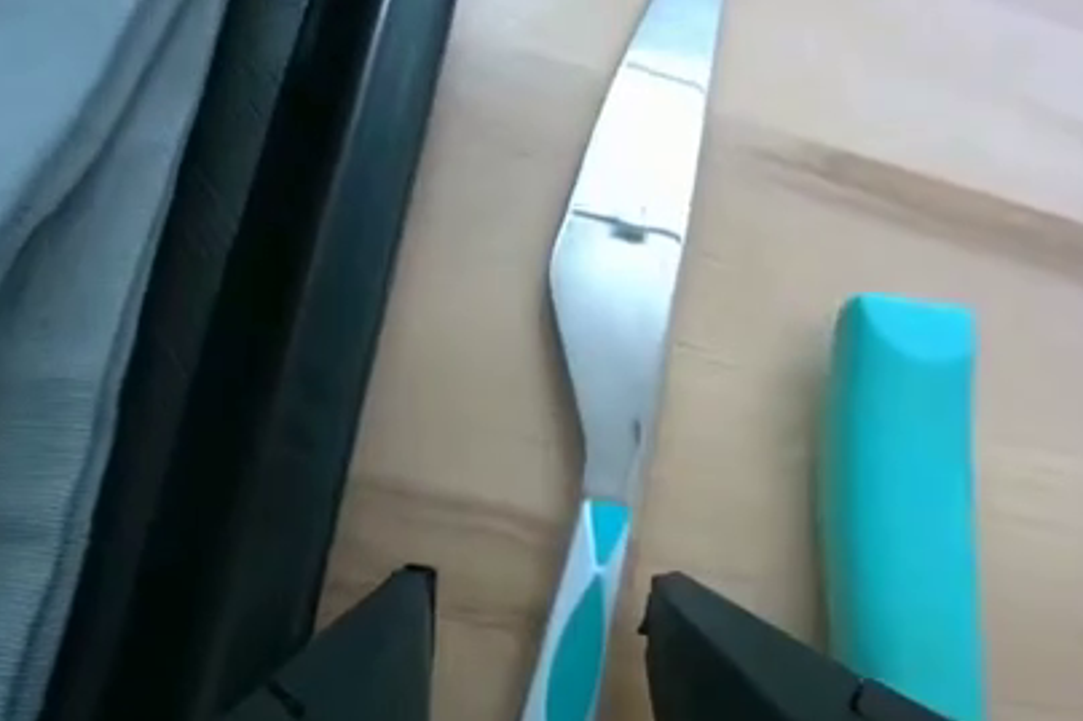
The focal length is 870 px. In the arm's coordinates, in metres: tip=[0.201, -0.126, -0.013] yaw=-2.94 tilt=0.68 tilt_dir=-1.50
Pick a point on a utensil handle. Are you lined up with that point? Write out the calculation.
Utensil handle: at (564, 674)
Where the gripper would land if lowered straight down: (553, 622)
Offset right in the picture: about 0.001 m
Offset up in the picture: about -0.006 m
Picture right, in the arm's axes = (cos(yaw), sin(yaw)) = (cos(-2.94), sin(-2.94)) = (-0.980, -0.200)
Picture up, in the arm's axes = (-sin(yaw), cos(yaw)) = (0.200, -0.980)
Move = offset right * picture right + offset up * picture up = 0.001 * (-0.980, -0.200) + (-0.006) * (0.200, -0.980) = (-0.002, 0.006) m
Goal = tip + move = (0.201, -0.126) + (-0.002, 0.006) = (0.199, -0.120) m
Distance to move = sqrt((-0.002)^2 + 0.006^2) = 0.006 m
Lined up (within 0.02 m)? 0.006 < 0.02, so yes
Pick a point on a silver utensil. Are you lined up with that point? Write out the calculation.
Silver utensil: at (617, 341)
Where the gripper would land if lowered straight down: (553, 622)
Offset right in the picture: about 0.010 m
Offset up in the picture: about 0.040 m
Picture right, in the arm's axes = (cos(yaw), sin(yaw)) = (cos(-2.94), sin(-2.94)) = (-0.980, -0.200)
Picture up, in the arm's axes = (-sin(yaw), cos(yaw)) = (0.200, -0.980)
Move = offset right * picture right + offset up * picture up = 0.010 * (-0.980, -0.200) + 0.040 * (0.200, -0.980) = (-0.002, -0.041) m
Goal = tip + move = (0.201, -0.126) + (-0.002, -0.041) = (0.199, -0.167) m
Distance to move = sqrt((-0.002)^2 + (-0.041)^2) = 0.041 m
Lined up (within 0.02 m)? 0.041 >= 0.02, so no
